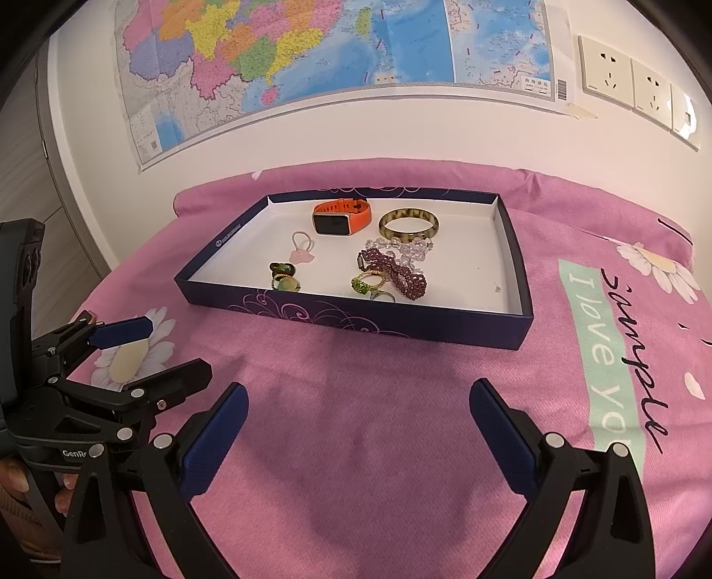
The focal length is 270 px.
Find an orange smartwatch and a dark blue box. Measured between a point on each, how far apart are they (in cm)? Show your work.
Orange smartwatch: at (337, 216), depth ≈ 26.7 cm
Dark blue box: at (461, 324), depth ≈ 15.2 cm
Offset across the image ≈ 13.1 cm
Depth offset = 26.7 − 15.2 = 11.5 cm
Straight-line distance = √(offset across the image² + depth offset²) = √(13.1² + 11.5²) = 17.4 cm
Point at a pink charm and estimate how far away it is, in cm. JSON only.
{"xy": [300, 256], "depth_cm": 26.1}
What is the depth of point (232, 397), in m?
0.095
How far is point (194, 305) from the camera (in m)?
0.239
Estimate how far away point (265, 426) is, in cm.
14.4
